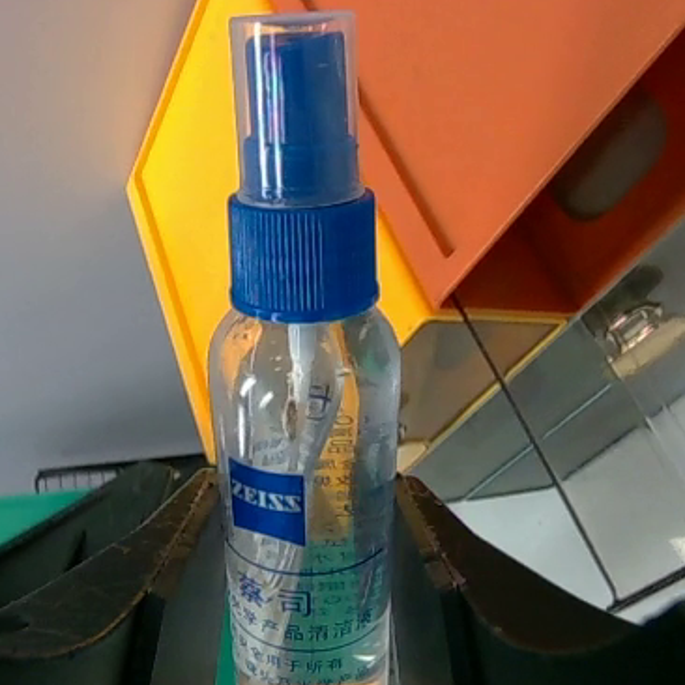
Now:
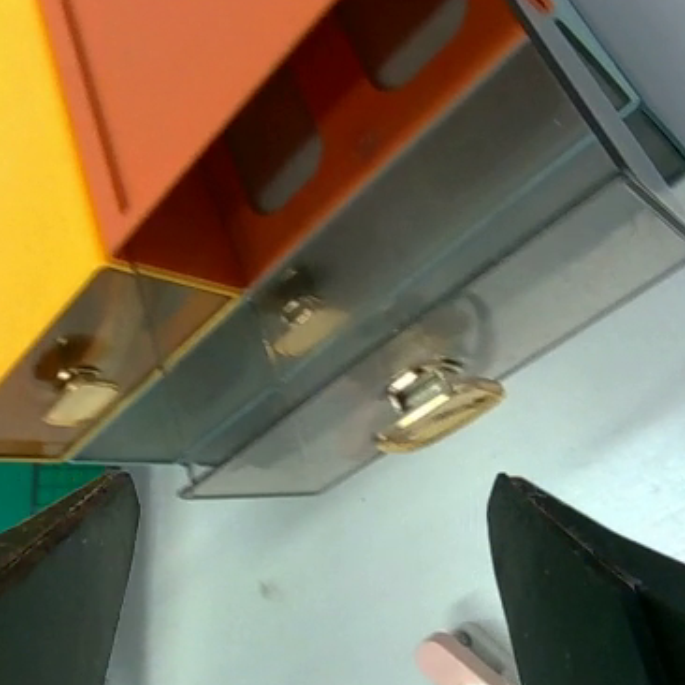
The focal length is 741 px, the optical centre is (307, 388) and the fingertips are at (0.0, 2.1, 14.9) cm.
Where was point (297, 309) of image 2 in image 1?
[627, 324]
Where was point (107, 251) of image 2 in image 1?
[431, 304]
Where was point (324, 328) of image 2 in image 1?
[668, 341]
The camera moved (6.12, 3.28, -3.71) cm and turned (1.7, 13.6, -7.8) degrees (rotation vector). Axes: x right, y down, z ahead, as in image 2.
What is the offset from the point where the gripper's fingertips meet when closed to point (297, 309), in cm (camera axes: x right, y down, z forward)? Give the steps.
Match in image 1: (627, 324)
Lens distortion: small
Corrected for the turn = (627, 324) rotated by (-1.7, -13.6, 7.8) degrees = (438, 379)
Shift in x = 438 - 297 = 141 px
Pixels from centre = 438 - 307 = 131 px
Depth = (focal length * move right - pixels from centre * move ahead) / shift = (741 * 6.12 - 131 * (-3.71)) / 141 = (4534.92 - (-486.01)) / 141 = 5020.93 / 141 = 35.6 cm
Right of the camera = (x - centre x) * depth / focal length = (297 - 307) * 35.6 / 741 = -0.5 cm
Down from the camera = (y - centre y) * depth / focal length = (309 - 388) * 35.6 / 741 = -3.8 cm
From the fingertips = (right, down, depth) - fingertips = (-0.5, -3.8, 35.6) - (0.0, 2.1, 14.9) = (-0.5, -5.9, 20.7) cm
Between the fingers? no
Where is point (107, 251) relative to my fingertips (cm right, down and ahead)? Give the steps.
Match in image 1: (431, 304)
Lens distortion: small
Corrected for the turn = (431, 304) rotated by (-1.7, -13.6, 7.8) degrees = (263, 333)
Shift in x = 263 - 107 = 156 px
Pixels from centre = 263 - 307 = -44 px
Depth = (focal length * move right - pixels from centre * move ahead) / shift = (741 * 6.12 - (-44) * (-3.71)) / 156 = (4534.92 - 163.24) / 156 = 4371.68 / 156 = 28.0 cm
Right of the camera = (x - centre x) * depth / focal length = (107 - 307) * 28.0 / 741 = -7.6 cm
Down from the camera = (y - centre y) * depth / focal length = (251 - 388) * 28.0 / 741 = -5.2 cm
From the fingertips = (right, down, depth) - fingertips = (-7.6, -5.2, 28.0) - (0.0, 2.1, 14.9) = (-7.6, -7.3, 13.1) cm
Between the fingers? no
